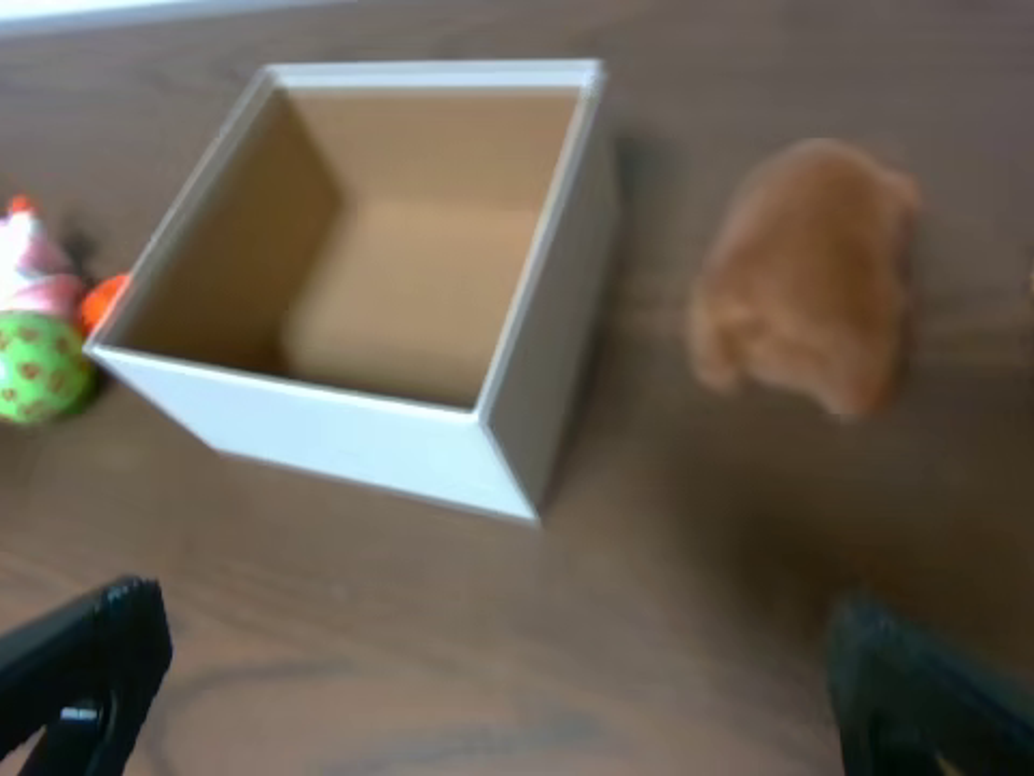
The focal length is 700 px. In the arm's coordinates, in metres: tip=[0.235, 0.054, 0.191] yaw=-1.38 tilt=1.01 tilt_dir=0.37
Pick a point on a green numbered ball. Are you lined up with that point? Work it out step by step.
Green numbered ball: at (18, 367)
Going straight down, the gripper lands at: (633, 759)
Offset right in the image: about -0.308 m
Offset up in the image: about 0.185 m
Image right, in the arm's axes = (cos(yaw), sin(yaw)) = (cos(-1.38), sin(-1.38)) = (0.190, -0.982)
Image up, in the arm's axes = (-sin(yaw), cos(yaw)) = (0.982, 0.190)
Move = offset right * image right + offset up * image up = -0.308 * (0.190, -0.982) + 0.185 * (0.982, 0.190) = (0.123, 0.338) m
Goal = tip + move = (0.235, 0.054) + (0.123, 0.338) = (0.358, 0.392) m
Length of the move = sqrt(0.123^2 + 0.338^2) = 0.360 m
Lined up (within 0.02 m)? 0.360 >= 0.02, so no
